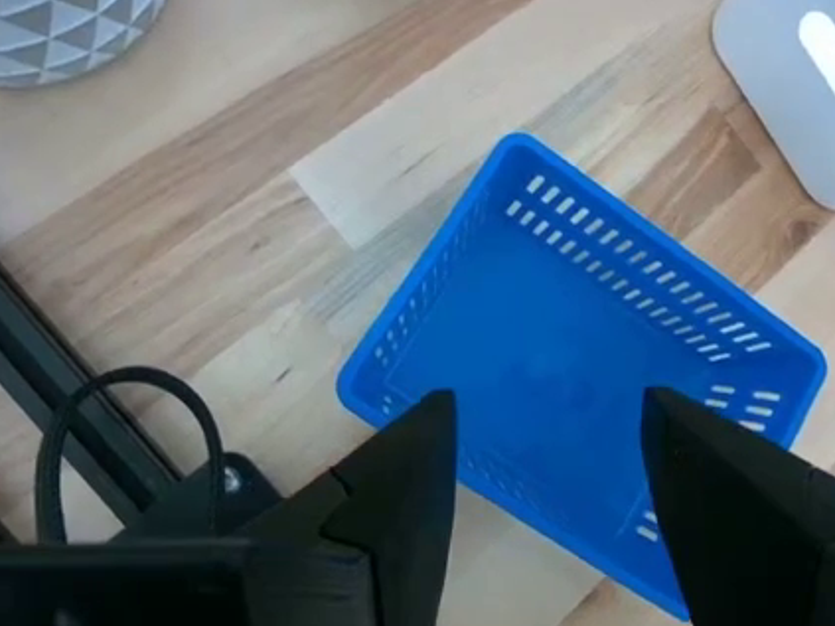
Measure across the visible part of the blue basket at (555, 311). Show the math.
Physical span ≈ 11.3 cm
Opposite edges: (504, 507), (679, 245)
Apparent span = √((679 - 504)² + (507 - 245)²) = 315 px
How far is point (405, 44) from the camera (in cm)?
28.1
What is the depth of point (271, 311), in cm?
25.5
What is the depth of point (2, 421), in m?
0.228
